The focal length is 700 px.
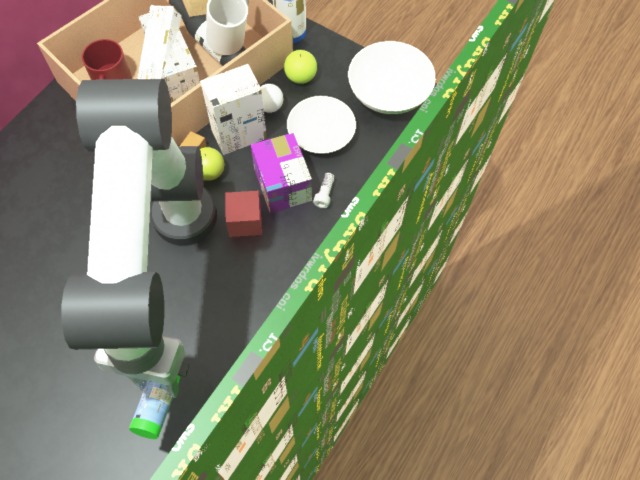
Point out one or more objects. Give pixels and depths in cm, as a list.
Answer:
- bolt [324,192]: 134.2 cm
- box [235,108]: 129.4 cm

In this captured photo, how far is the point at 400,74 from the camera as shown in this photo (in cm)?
148.7

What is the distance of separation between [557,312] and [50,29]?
164.1 centimetres

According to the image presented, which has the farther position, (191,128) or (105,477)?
(191,128)

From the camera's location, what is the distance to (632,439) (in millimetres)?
2016

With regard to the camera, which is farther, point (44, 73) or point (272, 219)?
point (44, 73)

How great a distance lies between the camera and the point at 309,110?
56.63 inches

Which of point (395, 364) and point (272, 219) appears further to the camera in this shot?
point (395, 364)

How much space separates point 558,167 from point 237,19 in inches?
55.40

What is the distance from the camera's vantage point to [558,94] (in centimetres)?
254.4

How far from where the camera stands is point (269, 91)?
140.5cm

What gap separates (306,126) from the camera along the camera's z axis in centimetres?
143.2

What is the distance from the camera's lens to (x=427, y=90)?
1.434 meters

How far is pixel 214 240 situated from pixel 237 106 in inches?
9.96

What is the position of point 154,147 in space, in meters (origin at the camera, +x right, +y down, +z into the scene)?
(-0.214, -0.120, 0.909)

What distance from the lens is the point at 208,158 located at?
4.376 ft

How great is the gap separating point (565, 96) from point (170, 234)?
5.841 ft

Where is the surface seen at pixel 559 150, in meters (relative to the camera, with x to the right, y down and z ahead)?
(0.831, -0.311, 2.440)
